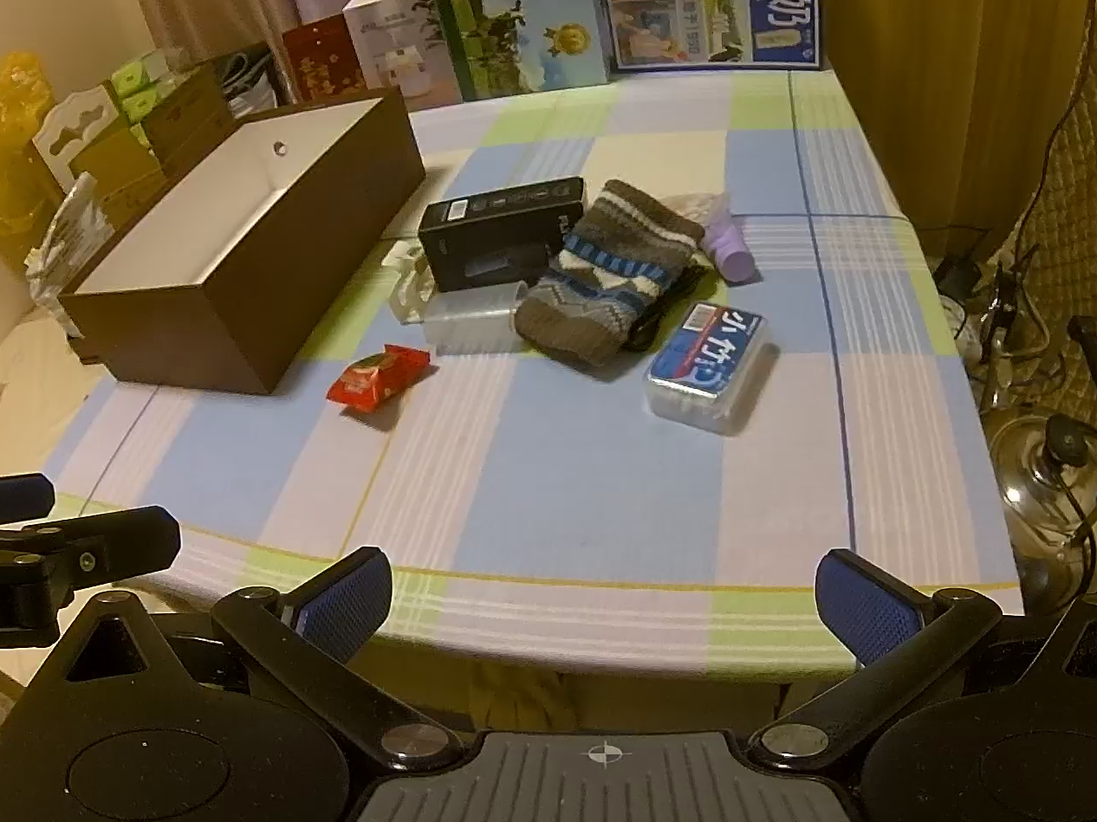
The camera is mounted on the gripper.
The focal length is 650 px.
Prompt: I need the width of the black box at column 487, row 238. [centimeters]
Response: Around 7.2 centimeters.

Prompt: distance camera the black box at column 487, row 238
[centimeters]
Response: Around 47.2 centimeters.

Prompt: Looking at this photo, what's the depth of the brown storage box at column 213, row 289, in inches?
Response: Around 15.9 inches.

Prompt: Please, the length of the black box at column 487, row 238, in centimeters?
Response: Around 11.6 centimeters.

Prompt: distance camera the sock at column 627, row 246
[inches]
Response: Around 18.4 inches.

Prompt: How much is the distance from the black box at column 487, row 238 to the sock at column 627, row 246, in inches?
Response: Around 4.1 inches.

